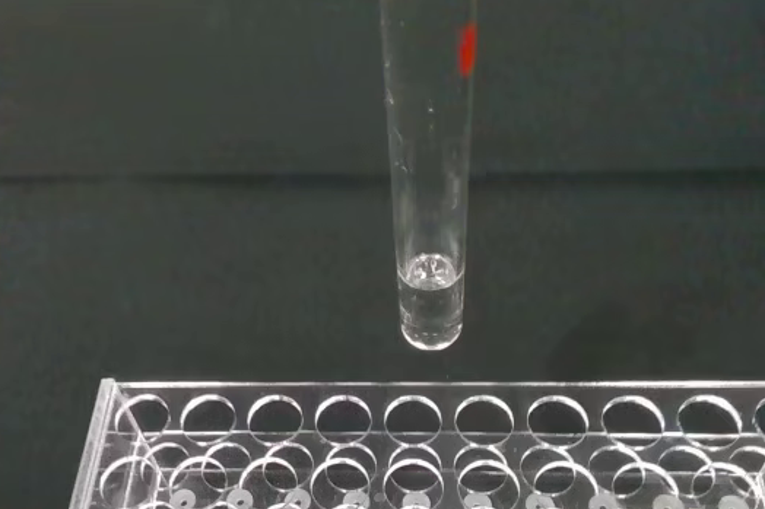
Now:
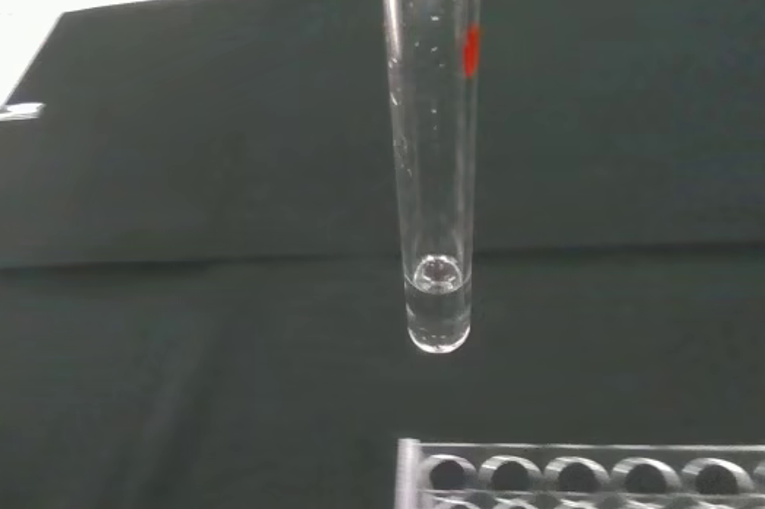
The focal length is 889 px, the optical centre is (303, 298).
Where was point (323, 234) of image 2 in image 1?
[81, 153]
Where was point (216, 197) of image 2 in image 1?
out of view
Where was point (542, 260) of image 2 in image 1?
[305, 190]
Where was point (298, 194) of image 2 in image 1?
[60, 109]
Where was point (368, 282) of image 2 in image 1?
[122, 208]
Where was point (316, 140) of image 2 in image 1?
[87, 51]
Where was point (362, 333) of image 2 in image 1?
[108, 263]
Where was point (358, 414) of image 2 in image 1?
[90, 351]
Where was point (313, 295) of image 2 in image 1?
[60, 220]
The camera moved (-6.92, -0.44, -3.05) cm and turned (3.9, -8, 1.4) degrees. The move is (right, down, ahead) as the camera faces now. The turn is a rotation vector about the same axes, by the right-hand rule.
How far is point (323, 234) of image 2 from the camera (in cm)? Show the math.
Same point in image 1: (81, 153)
Lens distortion: small
With the camera's turn undone = (81, 153) rotated by (-3.9, 8, -1.4) degrees = (208, 221)
Disparity in x = 208 − 323 = -115 px
Pixels from centre = 208 − 303 = -95 px
Depth = (focal length × move right − pixels from centre × move ahead) / disparity = (889 × (-6.92) − (-95) × (-3.05)) / (-115) = (-6151.88 − 289.75) / (-115) = -6441.63 / (-115) = 56.0 cm
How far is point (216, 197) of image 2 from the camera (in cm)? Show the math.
Same point in image 1: out of view, so can't triangulate
Depth by eye ≈ 61.6 cm
